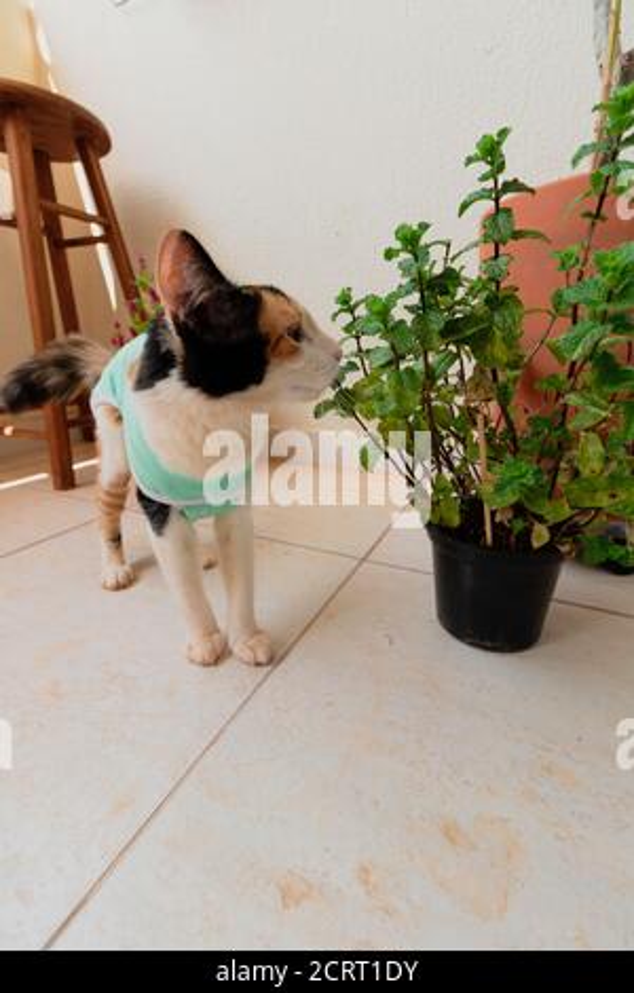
the black plastic pot width, estimated:
11.0 cm
